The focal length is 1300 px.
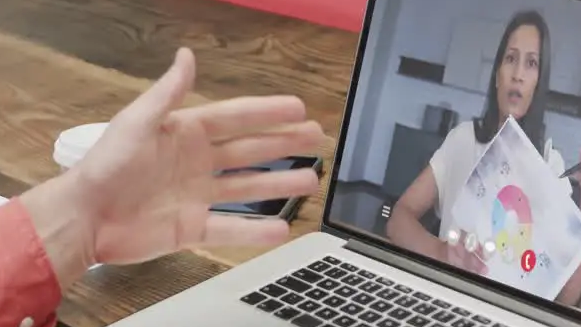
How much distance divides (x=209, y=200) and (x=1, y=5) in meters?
0.94

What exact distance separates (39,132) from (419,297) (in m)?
0.59

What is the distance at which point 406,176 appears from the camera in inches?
44.1

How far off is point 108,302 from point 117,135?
0.15 metres

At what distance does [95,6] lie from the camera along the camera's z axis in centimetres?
190

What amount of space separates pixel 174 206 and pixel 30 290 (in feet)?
0.47

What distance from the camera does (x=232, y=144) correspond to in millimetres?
1139

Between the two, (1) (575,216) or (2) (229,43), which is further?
(2) (229,43)

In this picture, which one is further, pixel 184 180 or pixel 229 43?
pixel 229 43

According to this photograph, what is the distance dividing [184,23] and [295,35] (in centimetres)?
18

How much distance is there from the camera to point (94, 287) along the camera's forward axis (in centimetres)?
114

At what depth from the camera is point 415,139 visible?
1.12m

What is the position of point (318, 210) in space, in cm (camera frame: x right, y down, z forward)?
(3, 5, 125)

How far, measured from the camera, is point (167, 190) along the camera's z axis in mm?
1106

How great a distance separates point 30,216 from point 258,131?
22 cm

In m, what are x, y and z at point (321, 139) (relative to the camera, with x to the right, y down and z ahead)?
(0.03, -0.02, 1.18)

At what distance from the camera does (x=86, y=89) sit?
160 centimetres

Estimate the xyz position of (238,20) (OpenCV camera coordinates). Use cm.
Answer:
(-7, -20, 181)

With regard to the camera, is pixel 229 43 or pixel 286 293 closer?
pixel 286 293

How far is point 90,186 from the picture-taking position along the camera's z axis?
41.6 inches

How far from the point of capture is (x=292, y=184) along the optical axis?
1111 millimetres
